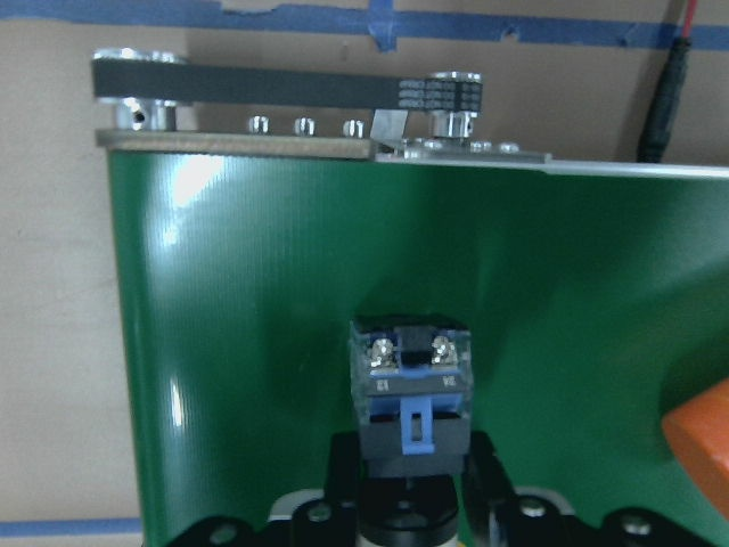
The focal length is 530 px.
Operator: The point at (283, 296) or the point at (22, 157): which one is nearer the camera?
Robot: point at (283, 296)
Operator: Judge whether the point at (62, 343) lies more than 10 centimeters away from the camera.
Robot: yes
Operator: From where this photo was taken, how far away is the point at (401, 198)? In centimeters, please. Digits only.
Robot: 16.0
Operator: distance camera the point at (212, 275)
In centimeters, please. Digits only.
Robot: 16.2
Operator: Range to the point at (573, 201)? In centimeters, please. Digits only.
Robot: 16.5
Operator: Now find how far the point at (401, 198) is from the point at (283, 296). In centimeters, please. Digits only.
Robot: 4.8
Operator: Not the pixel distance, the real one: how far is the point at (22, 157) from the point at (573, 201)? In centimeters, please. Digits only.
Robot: 21.3
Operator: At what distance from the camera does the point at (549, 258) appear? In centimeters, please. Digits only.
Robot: 17.0
